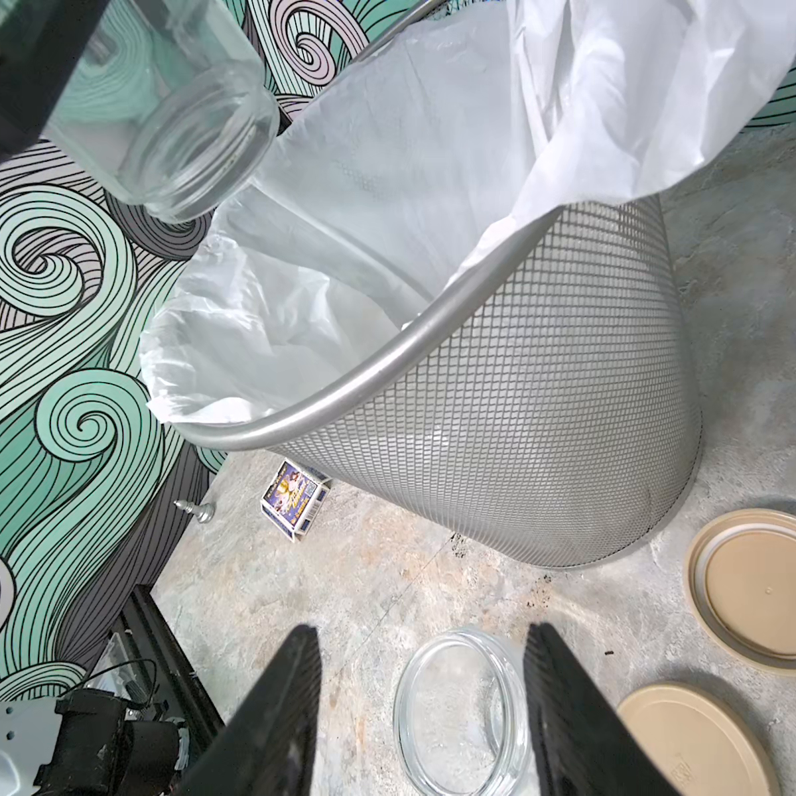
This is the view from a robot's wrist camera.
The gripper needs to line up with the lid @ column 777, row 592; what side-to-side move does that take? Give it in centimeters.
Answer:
Roughly 20.9 centimeters to the right for the lid @ column 777, row 592.
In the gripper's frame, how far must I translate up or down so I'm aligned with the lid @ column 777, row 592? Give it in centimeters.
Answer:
In the tool frame, the vertical correction needed to align with the lid @ column 777, row 592 is 12.5 centimeters down.
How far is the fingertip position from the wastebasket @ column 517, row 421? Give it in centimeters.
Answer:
Around 9.4 centimeters to the wastebasket @ column 517, row 421.
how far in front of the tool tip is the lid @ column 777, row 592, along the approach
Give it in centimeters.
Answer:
12.4 centimeters forward.
